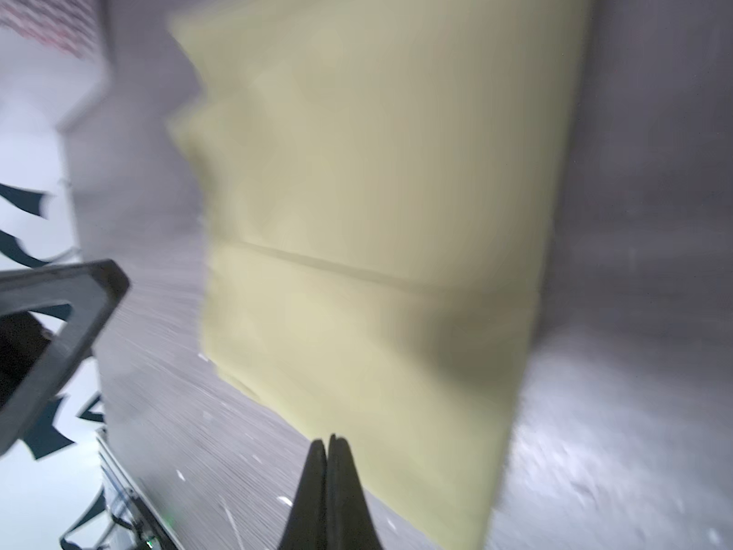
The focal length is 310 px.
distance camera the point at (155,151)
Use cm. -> 27.0 centimetres.
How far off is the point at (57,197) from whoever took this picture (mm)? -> 497 millimetres.
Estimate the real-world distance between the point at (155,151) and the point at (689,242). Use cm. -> 35.1 centimetres.
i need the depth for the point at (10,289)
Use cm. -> 10.5 centimetres.
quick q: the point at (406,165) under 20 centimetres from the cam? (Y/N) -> Y.
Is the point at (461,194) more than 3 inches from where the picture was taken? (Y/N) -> Y.
